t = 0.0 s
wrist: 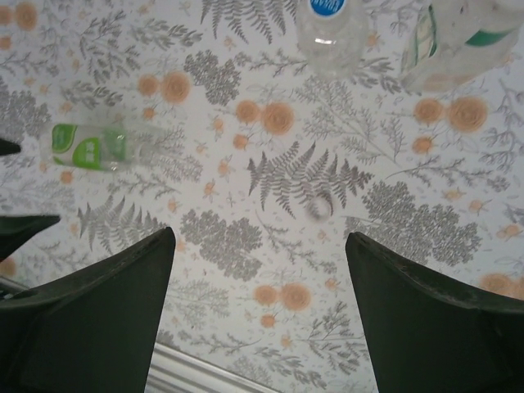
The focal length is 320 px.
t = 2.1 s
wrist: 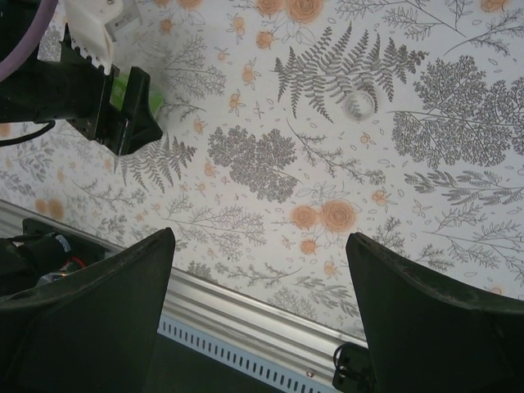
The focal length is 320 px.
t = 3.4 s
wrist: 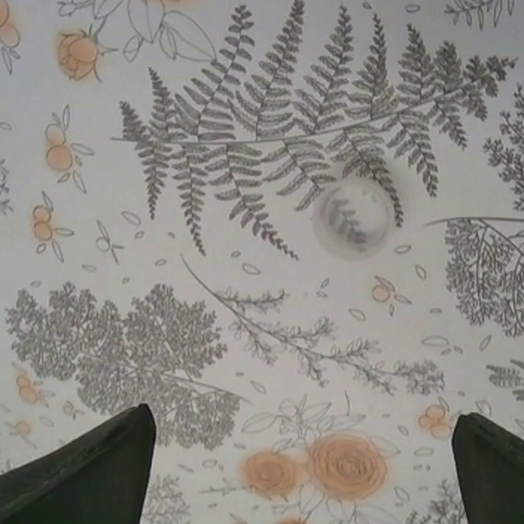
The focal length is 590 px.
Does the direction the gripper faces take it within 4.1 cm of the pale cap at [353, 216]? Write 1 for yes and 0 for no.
1
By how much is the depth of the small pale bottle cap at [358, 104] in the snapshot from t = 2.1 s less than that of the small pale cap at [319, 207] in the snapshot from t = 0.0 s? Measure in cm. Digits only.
6.7
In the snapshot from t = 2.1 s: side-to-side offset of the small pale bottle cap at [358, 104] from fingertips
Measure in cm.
right 10.2
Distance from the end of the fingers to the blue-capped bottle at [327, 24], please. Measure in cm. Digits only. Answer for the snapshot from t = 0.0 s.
18.1
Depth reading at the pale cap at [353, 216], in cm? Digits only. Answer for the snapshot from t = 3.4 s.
24.2
